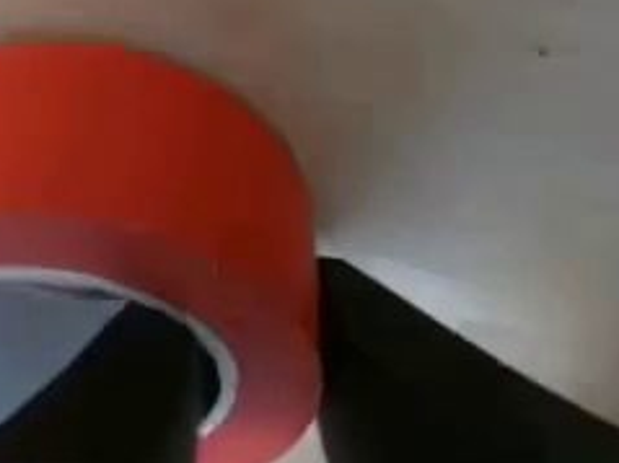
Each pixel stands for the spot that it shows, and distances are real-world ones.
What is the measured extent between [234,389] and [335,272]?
0.019 m

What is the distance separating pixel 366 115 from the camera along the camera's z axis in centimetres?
9.5

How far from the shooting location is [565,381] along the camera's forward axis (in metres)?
0.135

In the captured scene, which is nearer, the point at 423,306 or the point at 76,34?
the point at 76,34

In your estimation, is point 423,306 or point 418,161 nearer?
point 418,161

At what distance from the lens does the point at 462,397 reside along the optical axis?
2.85 inches

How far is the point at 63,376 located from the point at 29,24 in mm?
41

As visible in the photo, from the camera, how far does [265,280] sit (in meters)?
0.083

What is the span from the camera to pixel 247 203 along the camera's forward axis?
0.086 metres

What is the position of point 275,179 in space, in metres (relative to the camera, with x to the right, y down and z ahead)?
(-0.004, -0.006, 0.093)

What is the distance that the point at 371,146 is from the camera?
0.099 meters

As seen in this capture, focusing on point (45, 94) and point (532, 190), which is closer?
point (45, 94)

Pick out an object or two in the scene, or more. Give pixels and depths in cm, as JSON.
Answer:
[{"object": "red tape roll", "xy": [50, 262], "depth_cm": 7.7}]

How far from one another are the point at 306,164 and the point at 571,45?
0.106ft

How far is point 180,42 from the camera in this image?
89 mm

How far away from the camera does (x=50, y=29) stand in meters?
0.089

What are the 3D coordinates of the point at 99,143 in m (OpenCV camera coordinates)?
(-0.020, -0.008, 0.079)
